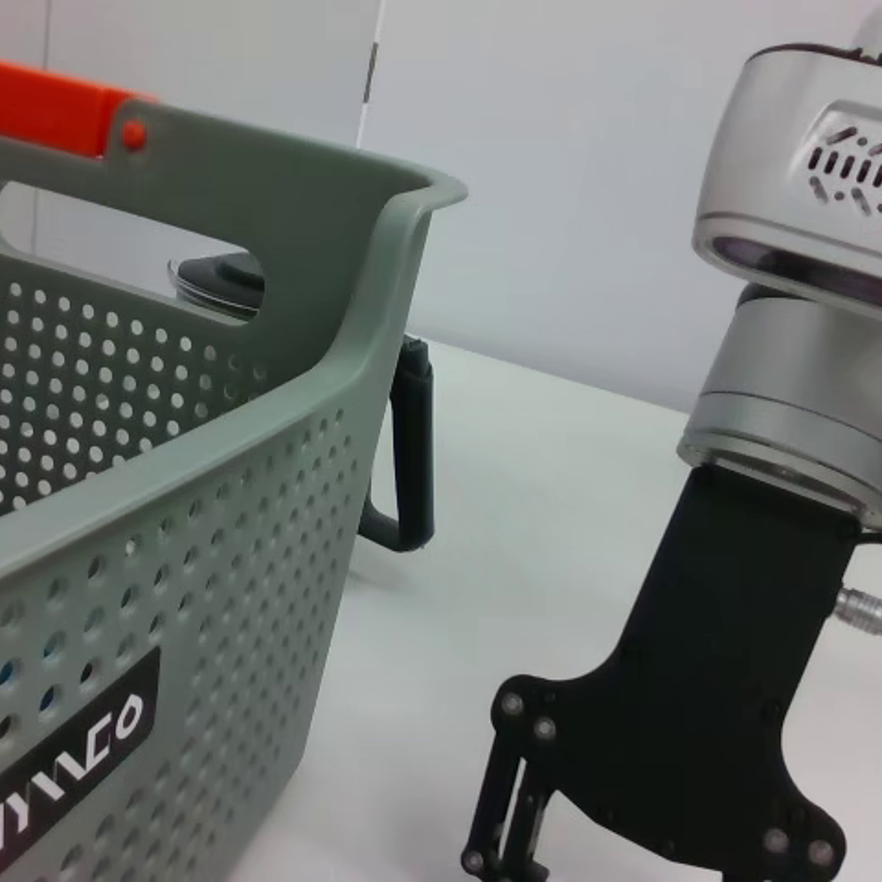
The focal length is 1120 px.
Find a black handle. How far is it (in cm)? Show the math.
Pixel: (401, 533)
Edges: (391, 550), (433, 373)
Size in pixels = sqrt((433 - 391)^2 + (550 - 373)^2) = 182 px
Physical size ≈ 8.0 cm
Depth = focal length * physical size / size in pixels = 1120 * 8.0 / 182 = 49.2 cm
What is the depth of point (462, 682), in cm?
43.7
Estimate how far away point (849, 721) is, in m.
0.46
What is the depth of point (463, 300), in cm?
87.7
